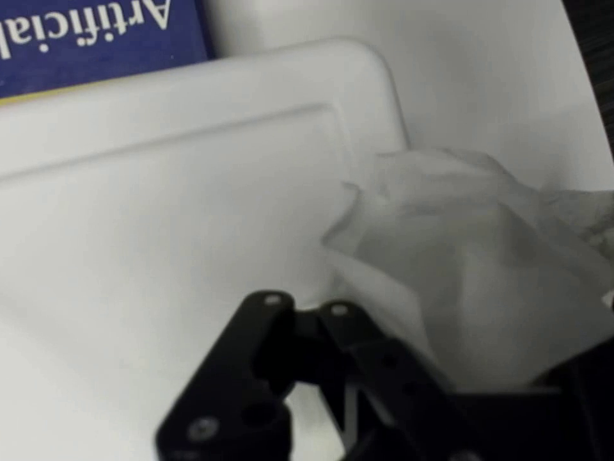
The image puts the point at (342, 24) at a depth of twenty-eight centimetres.
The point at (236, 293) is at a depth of seventeen centimetres.
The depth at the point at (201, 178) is sixteen centimetres.
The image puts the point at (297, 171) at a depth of seventeen centimetres.
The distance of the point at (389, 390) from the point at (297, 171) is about ten centimetres.
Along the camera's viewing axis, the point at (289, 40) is twenty-eight centimetres out.
